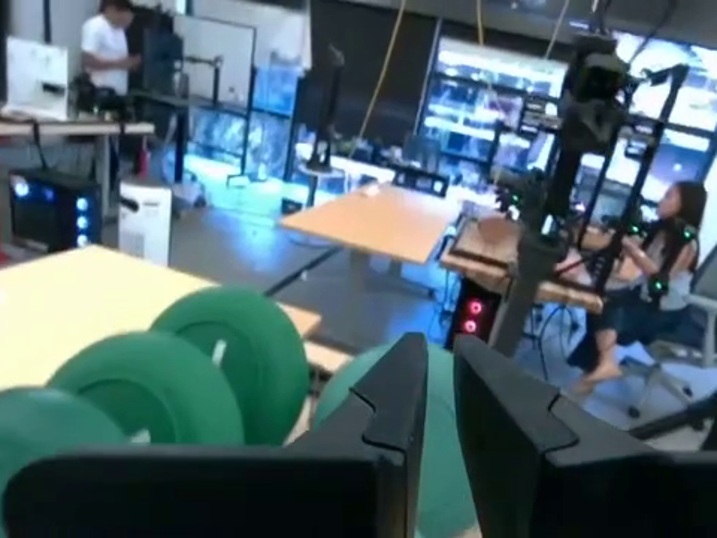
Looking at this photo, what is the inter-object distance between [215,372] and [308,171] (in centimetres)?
361.8

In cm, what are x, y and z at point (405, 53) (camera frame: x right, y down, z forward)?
(42.0, -189.7, 423.2)

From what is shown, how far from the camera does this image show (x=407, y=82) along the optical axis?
4269 mm

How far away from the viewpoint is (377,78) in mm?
4301

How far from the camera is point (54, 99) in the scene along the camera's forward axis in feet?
10.164

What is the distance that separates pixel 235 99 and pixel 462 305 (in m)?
3.199

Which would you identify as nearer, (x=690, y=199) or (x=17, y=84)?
(x=690, y=199)

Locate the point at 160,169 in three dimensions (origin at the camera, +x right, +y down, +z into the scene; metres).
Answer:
(-1.721, -0.870, 4.368)

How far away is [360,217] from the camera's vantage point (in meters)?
2.613

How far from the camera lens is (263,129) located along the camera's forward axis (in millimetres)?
4769

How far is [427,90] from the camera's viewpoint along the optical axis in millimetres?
4186

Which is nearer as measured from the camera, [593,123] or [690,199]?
[593,123]

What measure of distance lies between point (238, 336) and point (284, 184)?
14.160 feet

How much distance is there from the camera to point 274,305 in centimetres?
66.6

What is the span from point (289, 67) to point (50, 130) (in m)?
2.242

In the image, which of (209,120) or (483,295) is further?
(209,120)

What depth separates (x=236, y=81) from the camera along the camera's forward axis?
4587 mm

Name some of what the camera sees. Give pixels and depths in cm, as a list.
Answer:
- green plates [242, 351]: 61.4 cm
